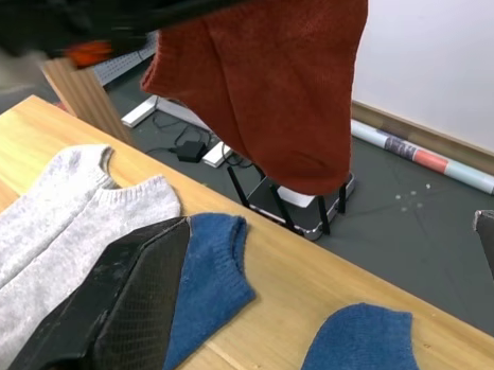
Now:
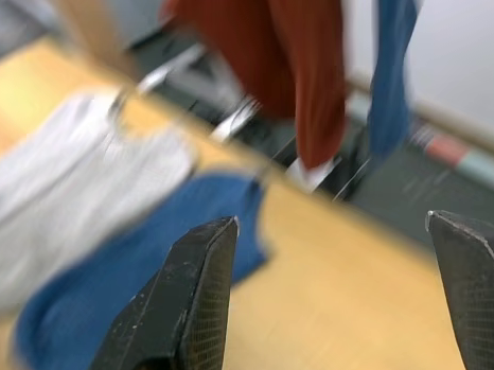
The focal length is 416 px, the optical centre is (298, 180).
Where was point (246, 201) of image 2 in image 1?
[233, 242]
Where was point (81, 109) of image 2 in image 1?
[73, 162]
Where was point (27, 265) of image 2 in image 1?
[32, 319]
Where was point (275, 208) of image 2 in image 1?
[260, 246]
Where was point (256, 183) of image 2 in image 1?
[241, 224]
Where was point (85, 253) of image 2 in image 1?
hidden
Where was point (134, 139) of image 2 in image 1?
[125, 188]
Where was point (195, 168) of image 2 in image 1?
[184, 213]
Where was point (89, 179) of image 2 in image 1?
[85, 231]
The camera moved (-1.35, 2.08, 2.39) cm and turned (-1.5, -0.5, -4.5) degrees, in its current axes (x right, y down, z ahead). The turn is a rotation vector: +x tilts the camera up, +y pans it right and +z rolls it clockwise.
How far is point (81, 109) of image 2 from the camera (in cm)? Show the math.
Match in image 1: (73, 162)
Lens distortion: small
With the camera's turn undone = (73, 162) rotated by (1.5, 0.5, 4.5) degrees = (80, 134)
Parallax in y = 134 - 109 = 25 px
Pixels from centre = 134 - 180 = -46 px
Depth = (focal length · move down - pixels from centre · move ahead) / parallax = (416 · 2.08 - (-46) · 2.39) / 25 = (865.28 - (-109.94)) / 25 = 975.22 / 25 = 39.0 cm
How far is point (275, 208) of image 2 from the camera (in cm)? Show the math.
Match in image 1: (260, 246)
Lens distortion: small
With the camera's turn undone = (260, 246) rotated by (1.5, 0.5, 4.5) degrees = (259, 232)
Parallax in y = 232 - 208 = 24 px
Pixels from centre = 232 - 180 = 52 px
Depth = (focal length · move down - pixels from centre · move ahead) / parallax = (416 · 2.08 - 52 · 2.39) / 24 = (865.28 - 124.28) / 24 = 741 / 24 = 30.9 cm
